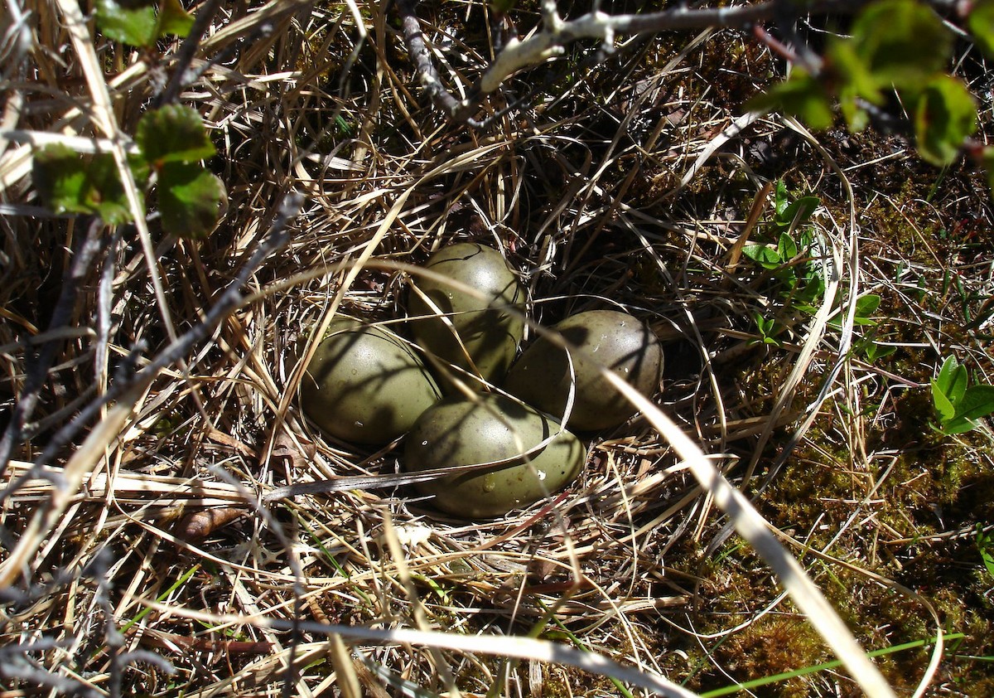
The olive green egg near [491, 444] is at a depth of 0.283 m.
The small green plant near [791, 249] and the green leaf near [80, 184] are 0.206 m apart.
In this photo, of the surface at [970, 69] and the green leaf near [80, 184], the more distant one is the surface at [970, 69].
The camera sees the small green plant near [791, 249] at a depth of 0.296 m.
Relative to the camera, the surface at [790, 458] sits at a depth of 0.292 m.
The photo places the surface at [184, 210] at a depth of 0.208 m.
